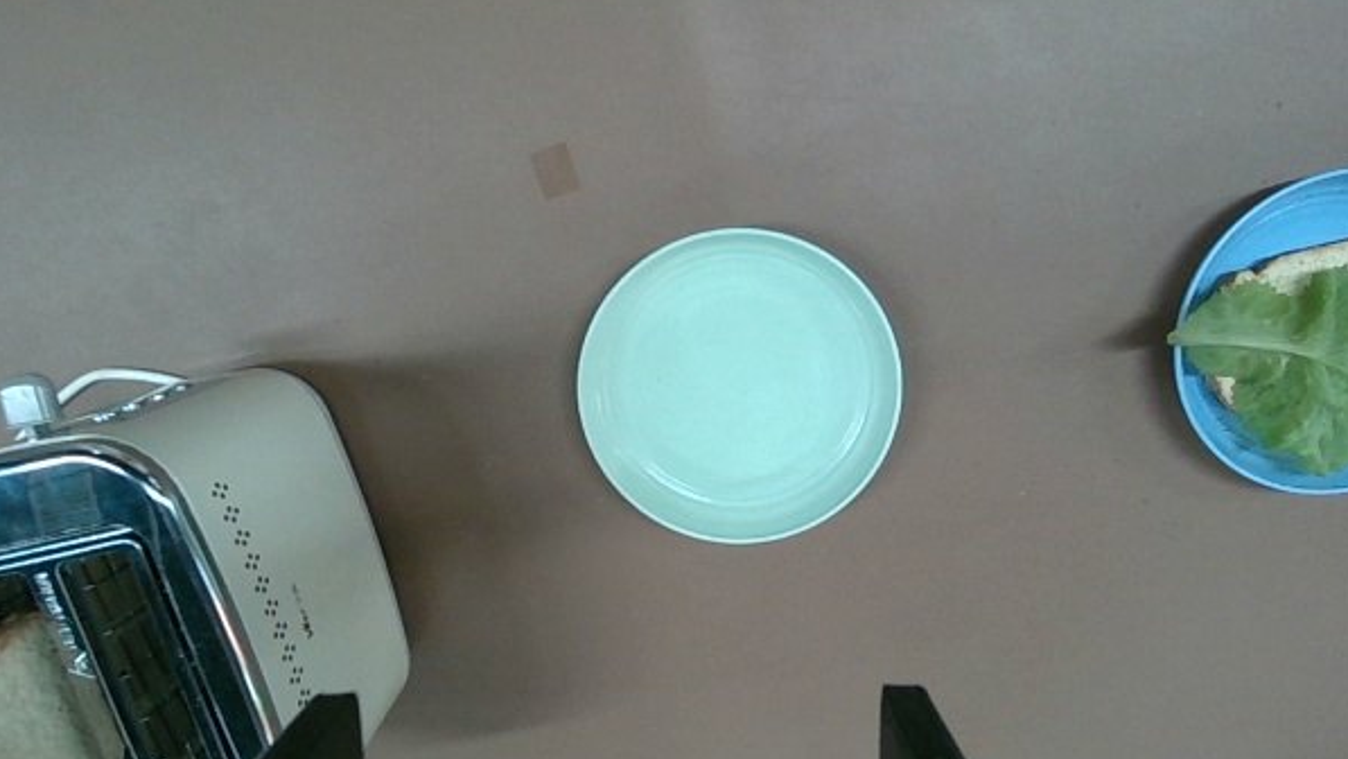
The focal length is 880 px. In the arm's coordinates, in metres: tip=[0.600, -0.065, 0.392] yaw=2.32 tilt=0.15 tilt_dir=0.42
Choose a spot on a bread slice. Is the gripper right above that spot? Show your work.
Bread slice: pixel (23, 742)
Spot straight below the gripper: (696, 331)
Offset right in the picture ≈ -0.313 m
Offset up in the picture ≈ -0.156 m
Picture right, in the arm's axes = (cos(yaw), sin(yaw)) = (cos(2.32), sin(2.32)) = (-0.681, 0.732)
Picture up, in the arm's axes = (-sin(yaw), cos(yaw)) = (-0.732, -0.681)
Move = offset right × picture right + offset up × picture up = -0.313 × (-0.681, 0.732) + (-0.156) × (-0.732, -0.681) = (0.327, -0.123) m
Target = tip + move = (0.600, -0.065) + (0.327, -0.123) = (0.927, -0.188) m
Distance to move = √(0.327² + (-0.123)²) = 0.349 m
Lined up (within 0.02 m)? 0.349 ≥ 0.02, so no
